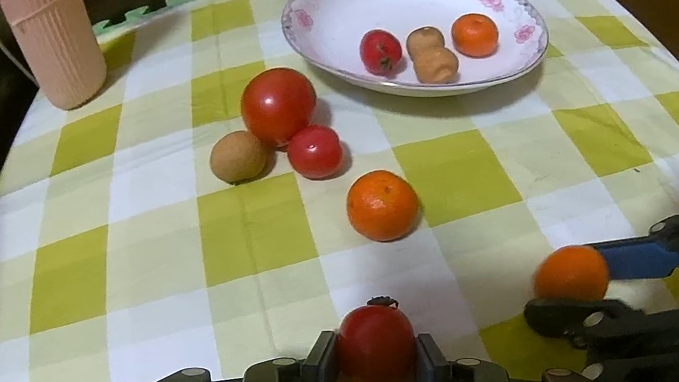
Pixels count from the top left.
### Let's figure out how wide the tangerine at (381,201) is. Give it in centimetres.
3.4 centimetres.

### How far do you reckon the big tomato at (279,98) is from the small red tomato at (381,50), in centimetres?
7.5 centimetres.

